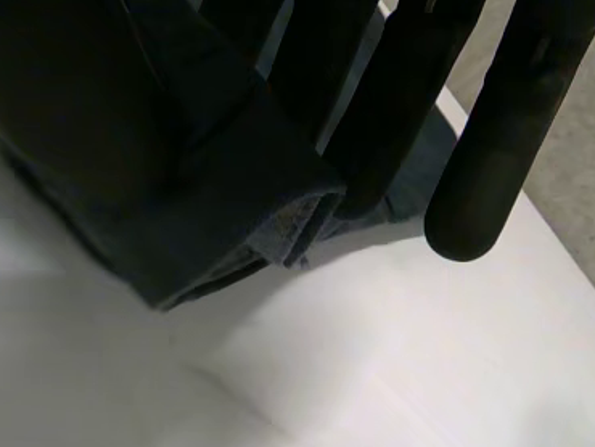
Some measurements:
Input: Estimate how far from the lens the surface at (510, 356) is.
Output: From where the picture was taken, the surface at (510, 356) is about 36.6 centimeters away.
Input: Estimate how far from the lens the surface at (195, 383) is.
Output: From where the picture was taken, the surface at (195, 383) is about 19.6 centimeters away.
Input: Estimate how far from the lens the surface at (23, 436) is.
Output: From where the picture was taken, the surface at (23, 436) is about 15.1 centimeters away.
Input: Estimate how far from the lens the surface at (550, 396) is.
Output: From where the picture was taken, the surface at (550, 396) is about 37.2 centimeters away.
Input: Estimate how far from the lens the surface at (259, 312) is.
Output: From where the picture was taken, the surface at (259, 312) is about 23.7 centimeters away.
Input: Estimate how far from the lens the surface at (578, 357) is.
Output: From where the picture was taken, the surface at (578, 357) is about 44.2 centimeters away.
